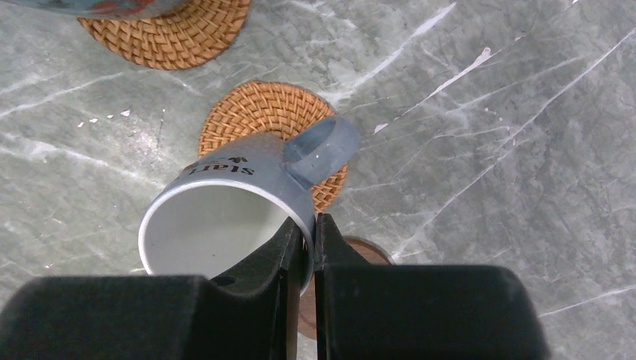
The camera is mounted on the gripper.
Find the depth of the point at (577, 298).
Somewhere near 0.274 meters.
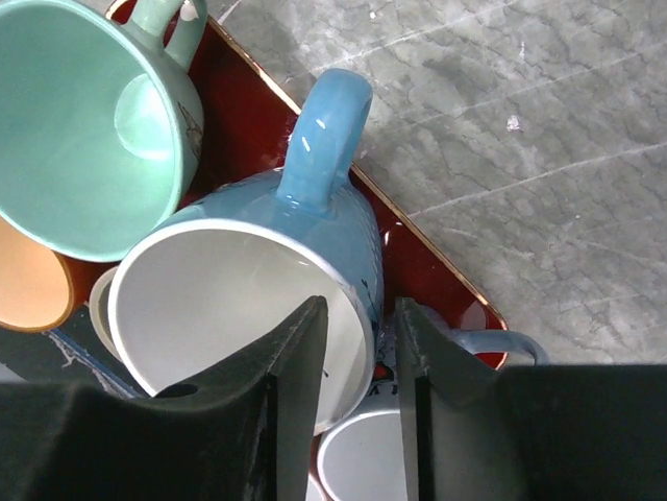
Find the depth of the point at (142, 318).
Somewhere near 0.151 meters.
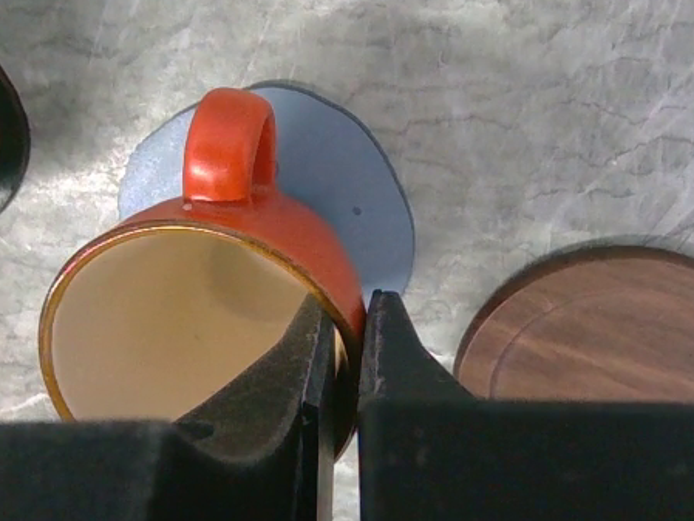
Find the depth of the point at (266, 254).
Somewhere near 0.119 meters.
